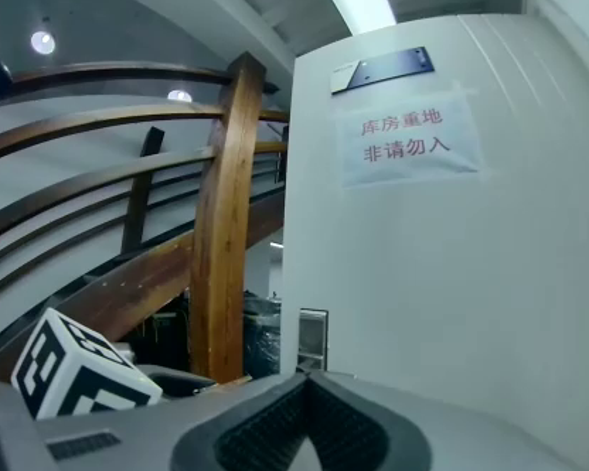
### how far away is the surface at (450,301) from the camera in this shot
31.4 cm

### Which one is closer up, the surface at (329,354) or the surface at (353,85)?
the surface at (329,354)

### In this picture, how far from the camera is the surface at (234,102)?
83.7 cm

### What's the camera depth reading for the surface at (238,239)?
78.8 cm

